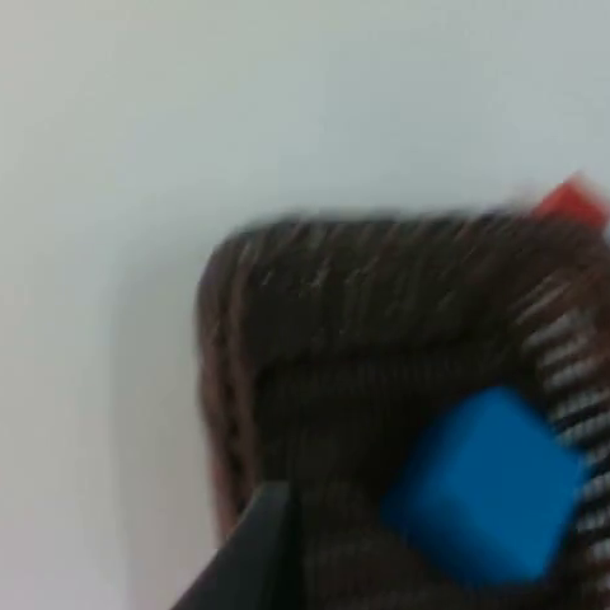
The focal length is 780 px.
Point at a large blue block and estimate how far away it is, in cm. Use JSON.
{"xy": [484, 496], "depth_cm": 28.6}
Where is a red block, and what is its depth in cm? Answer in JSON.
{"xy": [571, 200], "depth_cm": 39.3}
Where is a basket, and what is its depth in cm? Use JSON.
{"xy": [346, 329], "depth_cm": 34.2}
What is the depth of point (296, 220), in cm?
29.2
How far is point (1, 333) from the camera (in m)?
0.312
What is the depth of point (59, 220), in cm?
33.3
